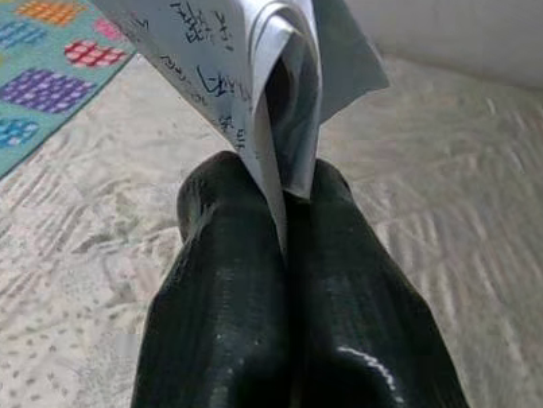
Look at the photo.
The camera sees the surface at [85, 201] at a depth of 0.688m.
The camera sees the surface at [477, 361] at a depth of 0.625m.
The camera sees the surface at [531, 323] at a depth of 0.697m.
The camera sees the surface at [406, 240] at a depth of 0.772m.
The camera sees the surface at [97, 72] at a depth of 0.968m.
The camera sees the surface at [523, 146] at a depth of 1.097m.
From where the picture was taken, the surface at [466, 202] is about 0.886m away.
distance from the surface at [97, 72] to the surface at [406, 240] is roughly 0.615m
